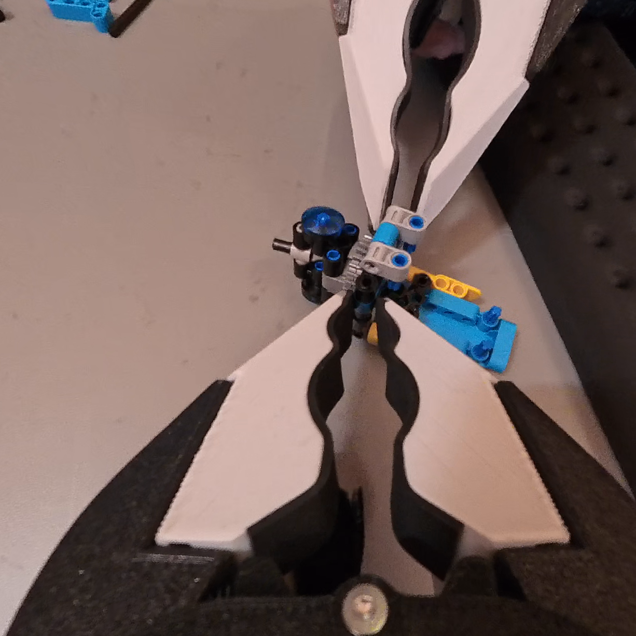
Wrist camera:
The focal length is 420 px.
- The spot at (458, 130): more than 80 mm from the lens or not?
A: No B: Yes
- B: Yes
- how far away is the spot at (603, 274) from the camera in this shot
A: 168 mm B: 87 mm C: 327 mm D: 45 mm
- A: 168 mm
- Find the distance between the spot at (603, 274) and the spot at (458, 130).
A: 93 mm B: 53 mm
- A: 93 mm
